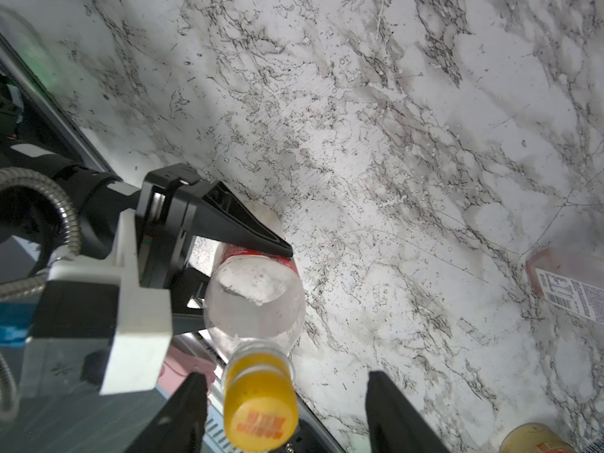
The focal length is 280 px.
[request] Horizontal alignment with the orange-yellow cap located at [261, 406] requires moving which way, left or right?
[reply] left
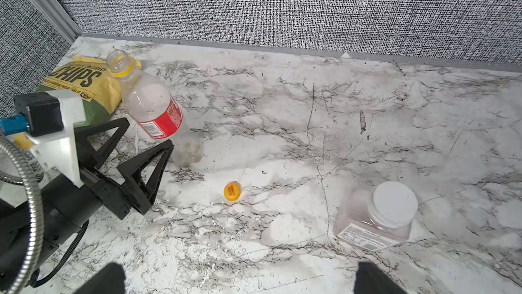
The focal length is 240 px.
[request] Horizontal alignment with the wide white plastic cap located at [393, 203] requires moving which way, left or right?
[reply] right
